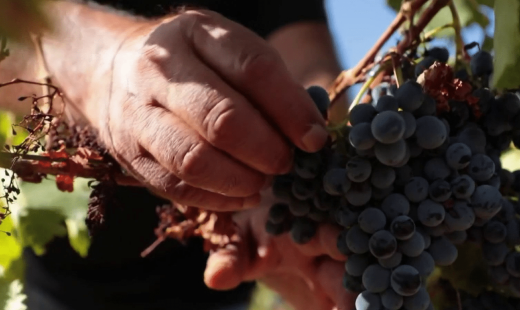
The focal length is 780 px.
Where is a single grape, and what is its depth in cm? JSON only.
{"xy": [388, 127], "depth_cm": 32.8}
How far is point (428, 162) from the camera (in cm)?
35.2
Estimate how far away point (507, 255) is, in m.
0.366
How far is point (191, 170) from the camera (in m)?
0.343
